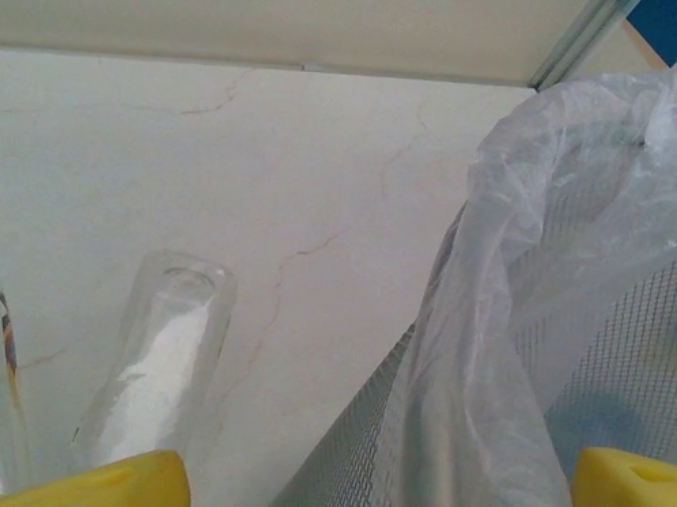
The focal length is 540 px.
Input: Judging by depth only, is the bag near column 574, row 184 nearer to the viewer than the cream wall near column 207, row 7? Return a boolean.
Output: True
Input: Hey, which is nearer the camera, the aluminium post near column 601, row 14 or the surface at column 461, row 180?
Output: surface at column 461, row 180
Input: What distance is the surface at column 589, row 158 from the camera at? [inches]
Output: 6
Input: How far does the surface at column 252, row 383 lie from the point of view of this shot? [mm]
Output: 369
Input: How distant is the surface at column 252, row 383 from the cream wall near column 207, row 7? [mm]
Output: 366
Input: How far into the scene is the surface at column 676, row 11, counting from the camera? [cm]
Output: 64
